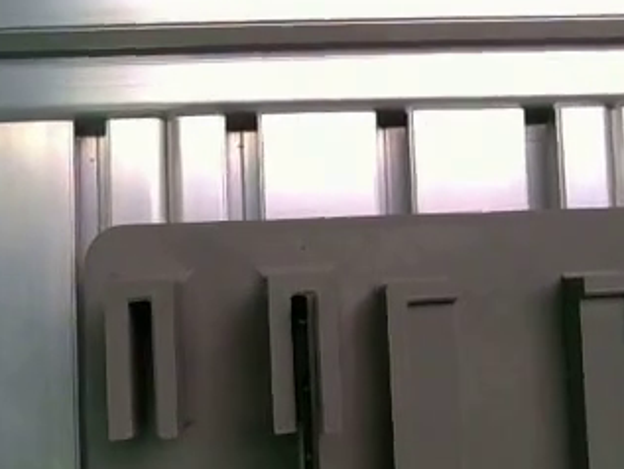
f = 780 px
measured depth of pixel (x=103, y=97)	20 cm
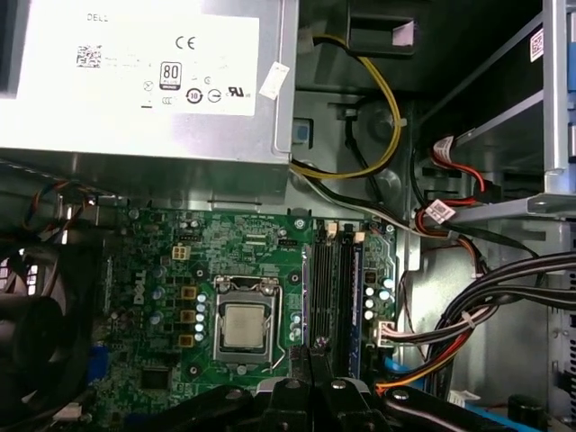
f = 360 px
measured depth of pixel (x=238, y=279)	28 cm
